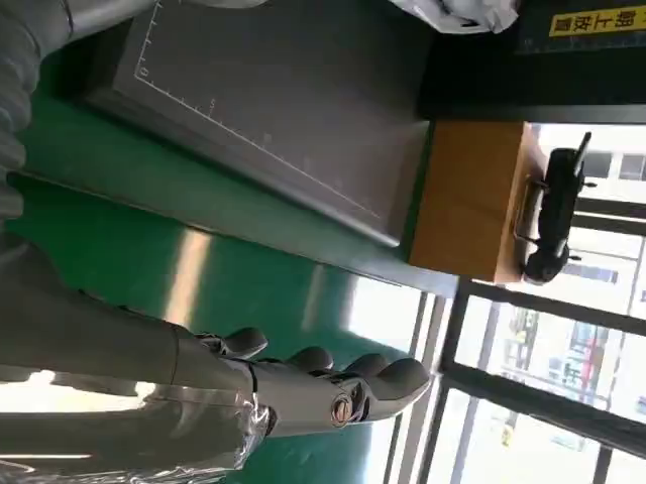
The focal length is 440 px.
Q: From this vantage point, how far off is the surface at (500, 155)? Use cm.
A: 53.7 cm
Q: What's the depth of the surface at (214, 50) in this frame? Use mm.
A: 248 mm
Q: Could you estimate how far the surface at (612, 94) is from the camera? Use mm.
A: 368 mm
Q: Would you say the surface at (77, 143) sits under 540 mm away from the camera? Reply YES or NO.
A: YES
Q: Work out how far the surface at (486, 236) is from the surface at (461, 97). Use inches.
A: 7.3 in
